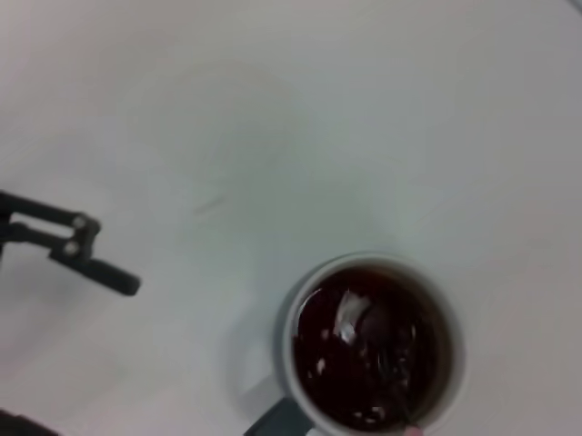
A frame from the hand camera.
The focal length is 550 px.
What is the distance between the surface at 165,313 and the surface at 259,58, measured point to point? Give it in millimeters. 170 millimeters
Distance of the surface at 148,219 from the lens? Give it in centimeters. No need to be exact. 33 centimeters
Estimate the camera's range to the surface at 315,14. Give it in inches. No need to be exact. 14 inches
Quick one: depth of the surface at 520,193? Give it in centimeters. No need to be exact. 33 centimeters
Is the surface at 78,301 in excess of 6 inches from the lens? yes
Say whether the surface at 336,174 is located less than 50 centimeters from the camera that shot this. yes
